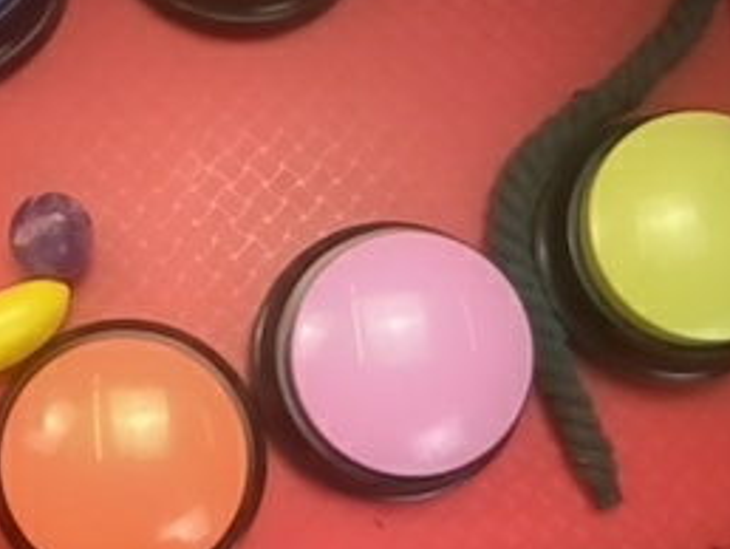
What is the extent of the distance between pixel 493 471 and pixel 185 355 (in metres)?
0.108

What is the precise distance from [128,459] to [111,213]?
0.282 ft

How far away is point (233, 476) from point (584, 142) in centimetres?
15.5

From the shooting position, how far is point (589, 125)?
0.330m

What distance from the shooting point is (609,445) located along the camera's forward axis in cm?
31.2

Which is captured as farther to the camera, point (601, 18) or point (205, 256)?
point (601, 18)

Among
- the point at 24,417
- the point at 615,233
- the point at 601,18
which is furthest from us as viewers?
the point at 601,18

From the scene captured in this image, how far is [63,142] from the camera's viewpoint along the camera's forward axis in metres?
0.302

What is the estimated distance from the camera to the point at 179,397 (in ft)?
0.865

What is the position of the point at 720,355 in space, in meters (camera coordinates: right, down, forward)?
(0.108, 0.025, 0.305)

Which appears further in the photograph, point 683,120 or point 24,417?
point 683,120

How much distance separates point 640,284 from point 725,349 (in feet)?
0.113

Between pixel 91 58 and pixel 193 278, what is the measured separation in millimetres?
82

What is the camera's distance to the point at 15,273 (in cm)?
28.8

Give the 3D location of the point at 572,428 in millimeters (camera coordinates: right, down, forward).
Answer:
(67, 49, 311)

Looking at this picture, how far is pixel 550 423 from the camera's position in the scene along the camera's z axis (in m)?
0.315

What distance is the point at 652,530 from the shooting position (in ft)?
1.036

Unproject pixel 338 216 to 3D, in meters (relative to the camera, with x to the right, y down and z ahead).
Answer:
(-0.008, -0.019, 0.315)

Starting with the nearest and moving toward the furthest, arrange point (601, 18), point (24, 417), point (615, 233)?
point (24, 417) < point (615, 233) < point (601, 18)

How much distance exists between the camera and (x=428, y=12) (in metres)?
0.339

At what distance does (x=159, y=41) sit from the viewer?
317mm

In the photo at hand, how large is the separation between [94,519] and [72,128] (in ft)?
0.425

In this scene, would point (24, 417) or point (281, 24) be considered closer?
point (24, 417)
